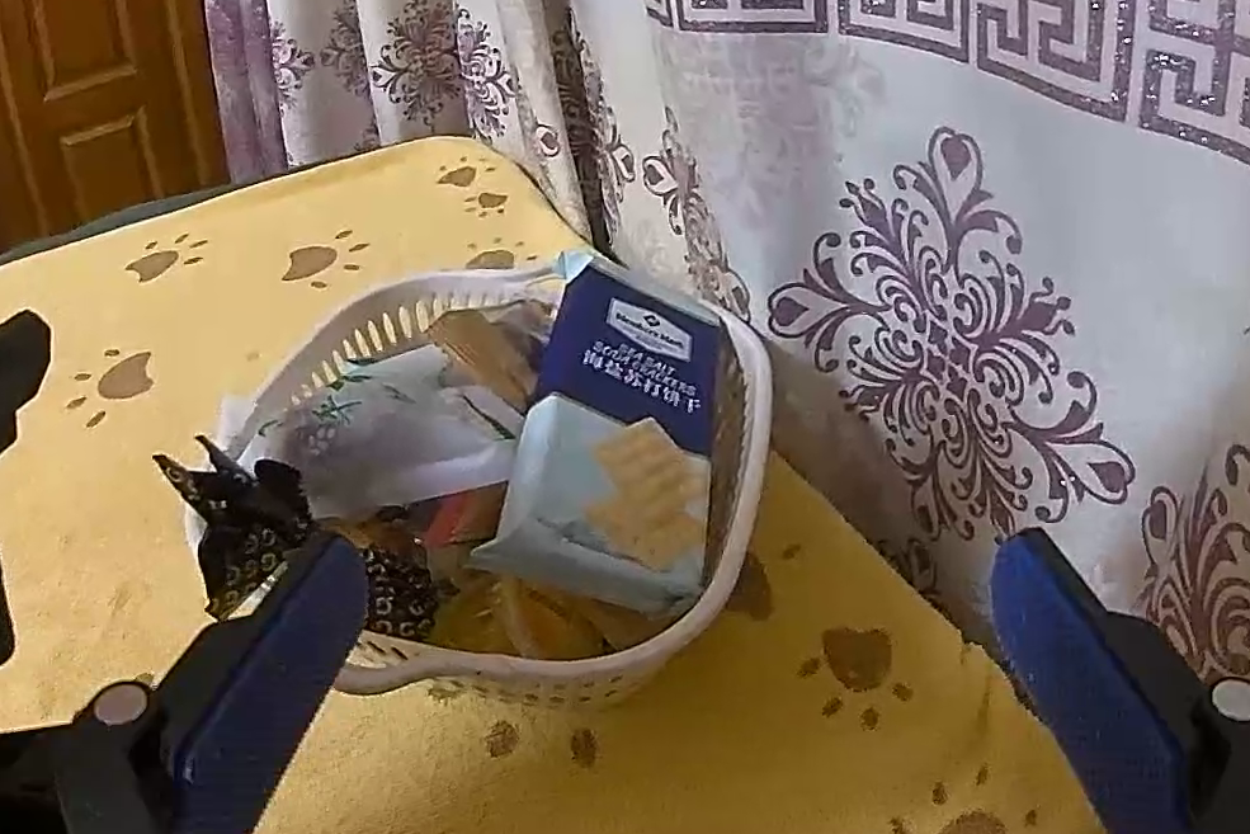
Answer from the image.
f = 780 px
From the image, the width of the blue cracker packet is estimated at 5 centimeters.
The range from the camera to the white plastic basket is 29 centimeters.
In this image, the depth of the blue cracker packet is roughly 19 centimeters.
